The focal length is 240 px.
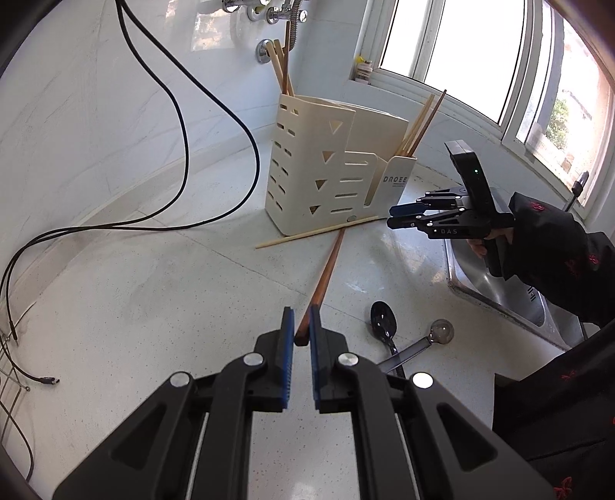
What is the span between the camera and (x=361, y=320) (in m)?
0.237

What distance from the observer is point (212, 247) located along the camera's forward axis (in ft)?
0.896

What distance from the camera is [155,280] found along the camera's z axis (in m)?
0.222

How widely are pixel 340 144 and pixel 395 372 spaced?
245mm

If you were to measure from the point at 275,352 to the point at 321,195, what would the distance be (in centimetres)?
23.2

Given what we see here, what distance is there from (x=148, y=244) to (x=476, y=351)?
443 millimetres

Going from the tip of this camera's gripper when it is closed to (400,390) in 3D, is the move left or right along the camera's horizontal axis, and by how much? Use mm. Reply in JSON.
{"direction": "right", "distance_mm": 34}

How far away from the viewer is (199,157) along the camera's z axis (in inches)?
15.32

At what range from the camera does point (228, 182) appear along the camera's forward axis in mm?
387

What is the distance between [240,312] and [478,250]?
1.086ft

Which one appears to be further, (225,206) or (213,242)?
(225,206)

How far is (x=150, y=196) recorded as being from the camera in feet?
1.039

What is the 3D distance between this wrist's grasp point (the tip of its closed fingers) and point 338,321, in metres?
0.112

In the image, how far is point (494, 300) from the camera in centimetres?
30.3

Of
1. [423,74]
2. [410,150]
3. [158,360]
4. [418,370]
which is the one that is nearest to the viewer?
[158,360]

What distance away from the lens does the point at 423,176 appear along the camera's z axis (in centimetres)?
61.5

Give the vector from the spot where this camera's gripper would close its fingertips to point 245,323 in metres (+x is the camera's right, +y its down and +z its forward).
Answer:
(-0.055, 0.027, 0.082)

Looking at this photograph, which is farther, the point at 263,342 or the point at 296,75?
the point at 296,75

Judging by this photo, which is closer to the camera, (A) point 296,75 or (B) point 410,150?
(B) point 410,150

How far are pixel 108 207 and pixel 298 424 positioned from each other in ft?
1.154

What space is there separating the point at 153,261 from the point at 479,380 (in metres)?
0.416

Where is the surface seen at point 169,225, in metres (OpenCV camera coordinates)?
(-0.185, -0.045, 0.287)

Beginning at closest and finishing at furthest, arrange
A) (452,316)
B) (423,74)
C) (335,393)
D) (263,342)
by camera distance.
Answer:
(335,393), (263,342), (452,316), (423,74)

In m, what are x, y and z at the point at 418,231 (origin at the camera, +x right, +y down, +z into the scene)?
(0.205, -0.047, 0.388)

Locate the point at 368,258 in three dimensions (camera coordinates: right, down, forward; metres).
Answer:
(0.087, 0.000, 0.309)

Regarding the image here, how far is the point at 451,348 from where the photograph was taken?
226mm

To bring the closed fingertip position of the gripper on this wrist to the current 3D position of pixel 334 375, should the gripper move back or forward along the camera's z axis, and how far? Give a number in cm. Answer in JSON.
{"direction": "back", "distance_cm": 5.6}
